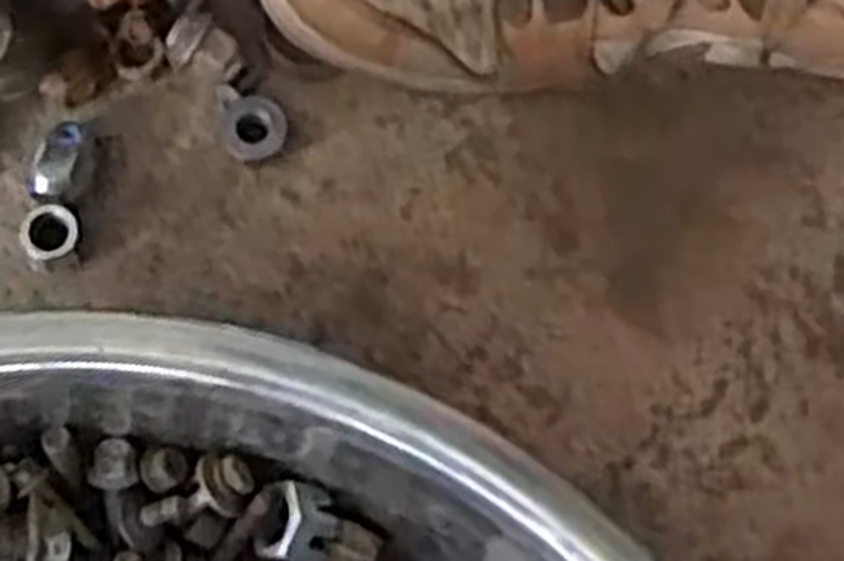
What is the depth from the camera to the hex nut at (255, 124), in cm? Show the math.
Opposite edges: (255, 94), (255, 163)
Actual span across the view ≈ 2.3 cm
Apparent span = 163 - 94 = 69 px
Focal length ≈ 1270 px
Depth = focal length × actual span / apparent span = 1270 × 2.3 / 69 = 42.3 cm
